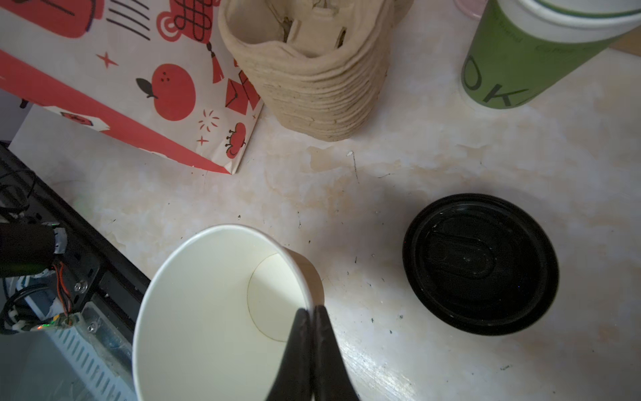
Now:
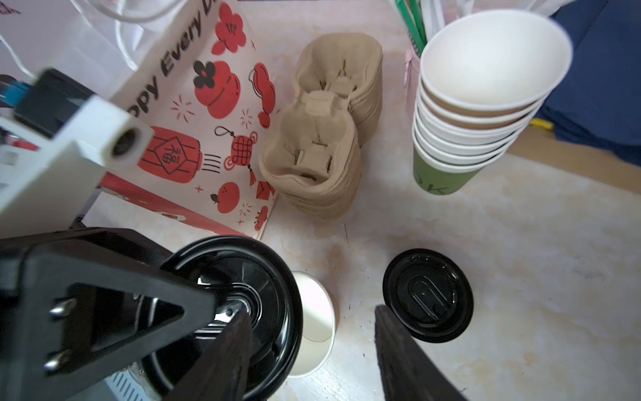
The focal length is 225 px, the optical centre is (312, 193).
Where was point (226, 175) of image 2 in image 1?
[165, 49]
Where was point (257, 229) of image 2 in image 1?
[231, 155]
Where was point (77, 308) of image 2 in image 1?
moved
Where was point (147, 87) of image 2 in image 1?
out of view
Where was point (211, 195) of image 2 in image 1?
[139, 81]
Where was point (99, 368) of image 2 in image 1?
moved
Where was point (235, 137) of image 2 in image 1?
out of view
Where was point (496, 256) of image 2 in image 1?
[573, 198]
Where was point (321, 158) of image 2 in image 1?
[327, 33]
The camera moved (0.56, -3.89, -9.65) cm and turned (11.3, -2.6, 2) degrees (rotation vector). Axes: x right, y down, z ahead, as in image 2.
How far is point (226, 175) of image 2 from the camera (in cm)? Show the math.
Match in image 1: (165, 49)
Lens distortion: small, but non-square pixels can throw off triangulation
Estimated depth ≈ 28.4 cm
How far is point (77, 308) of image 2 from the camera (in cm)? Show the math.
Match in image 1: it moved, so can't triangulate
Estimated depth ≈ 10.7 cm
